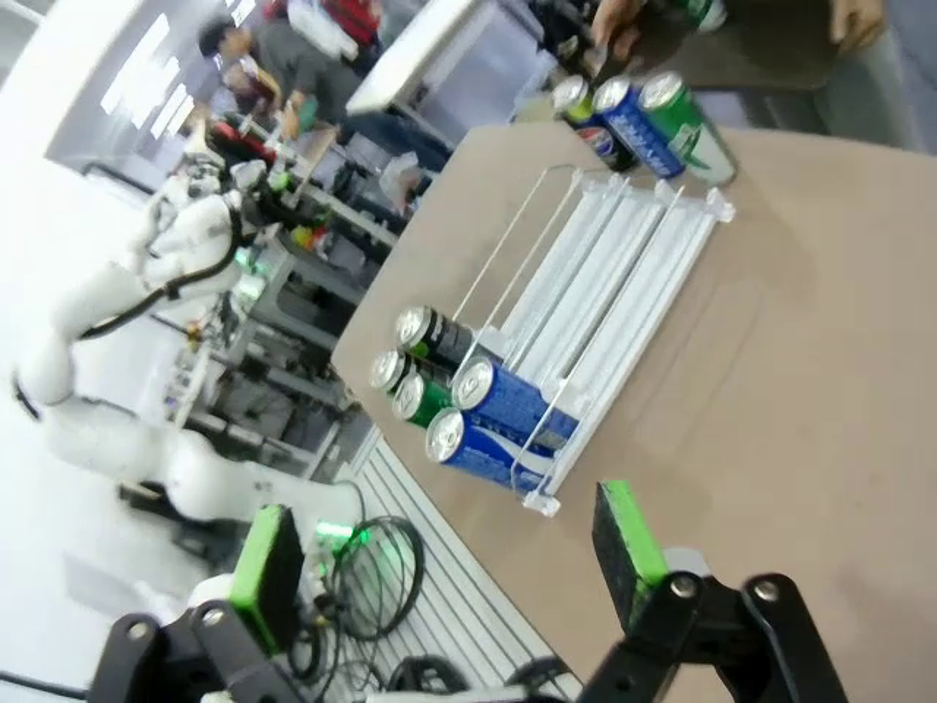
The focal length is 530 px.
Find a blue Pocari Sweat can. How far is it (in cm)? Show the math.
Pixel: (463, 445)
Opposite edges: (474, 474), (495, 434)
Size in pixels = √((495 - 474)² + (474 - 434)²) = 45 px
Real size ≈ 4.3 cm
Depth = focal length · real size / size in pixels = 530 · 4.3 / 45 = 50.6 cm
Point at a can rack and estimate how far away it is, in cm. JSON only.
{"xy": [580, 325], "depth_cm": 59.6}
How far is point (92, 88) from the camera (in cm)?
284.7
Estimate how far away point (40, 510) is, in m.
2.066
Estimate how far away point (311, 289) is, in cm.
290.9
